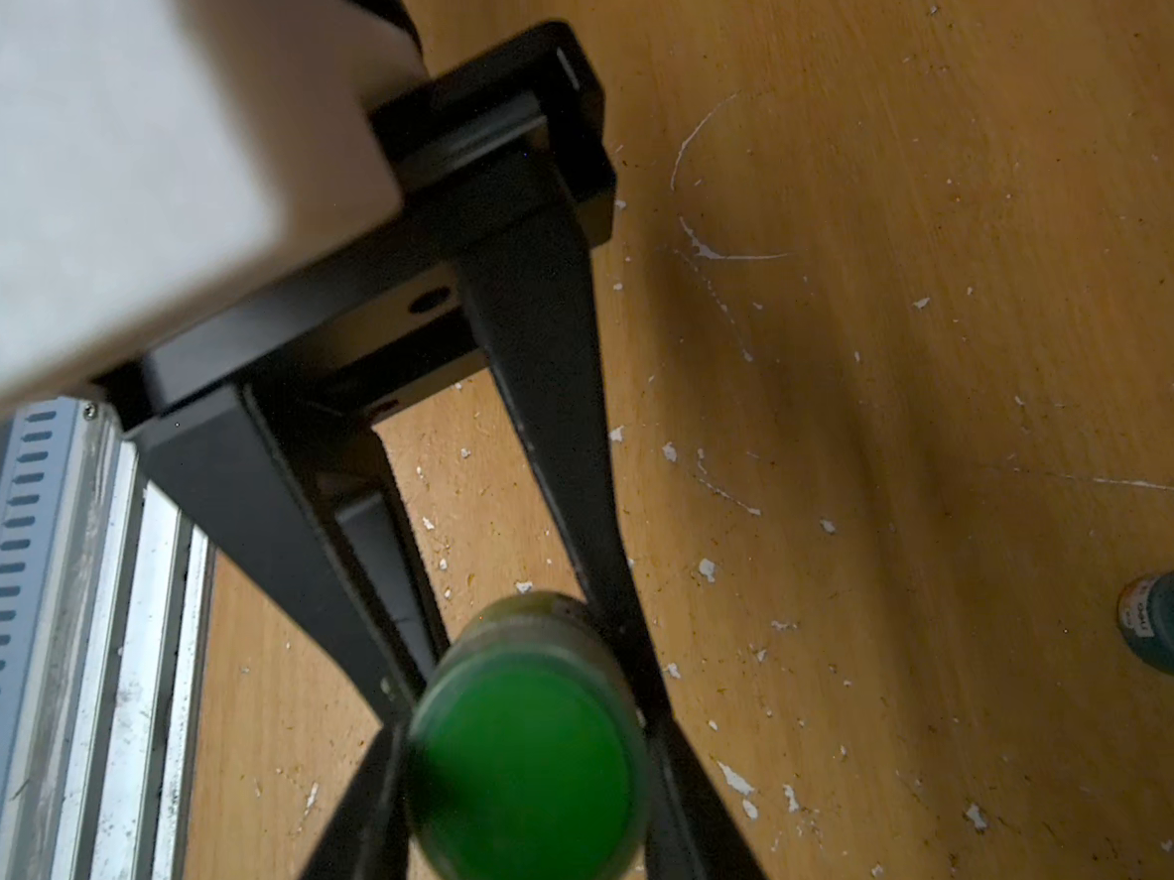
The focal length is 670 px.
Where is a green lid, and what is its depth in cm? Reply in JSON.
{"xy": [529, 742], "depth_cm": 8.2}
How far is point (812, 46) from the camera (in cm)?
36.4
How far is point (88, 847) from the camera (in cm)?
30.0
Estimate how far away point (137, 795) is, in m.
0.30
